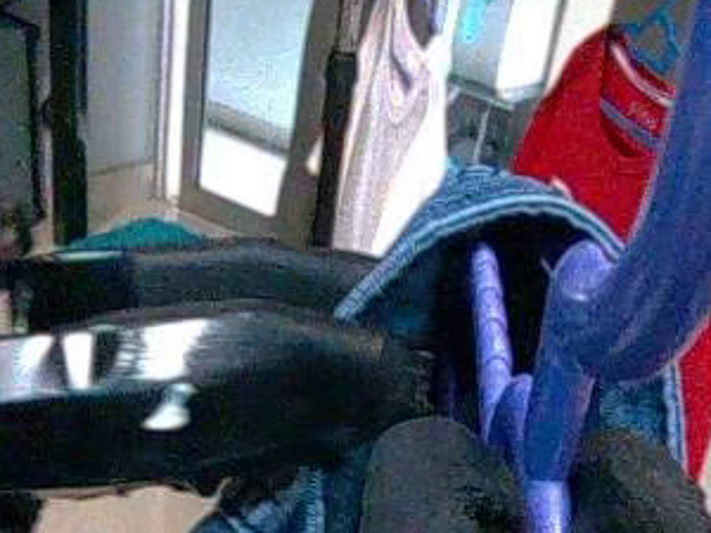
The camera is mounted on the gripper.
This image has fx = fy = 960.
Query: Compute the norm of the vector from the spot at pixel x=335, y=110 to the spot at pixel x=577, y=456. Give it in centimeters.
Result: 82.4
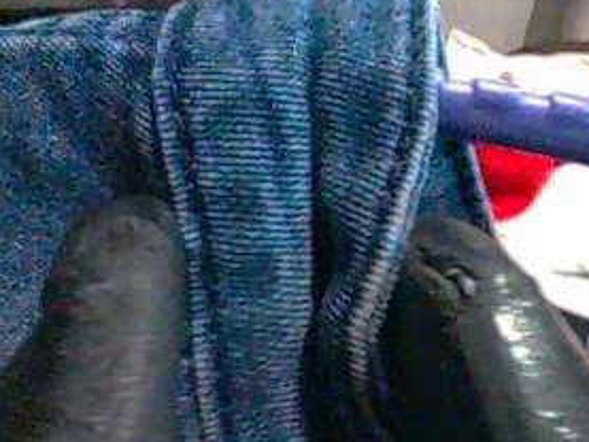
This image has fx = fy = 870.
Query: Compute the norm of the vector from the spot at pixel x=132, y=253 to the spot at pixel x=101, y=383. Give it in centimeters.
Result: 1.9
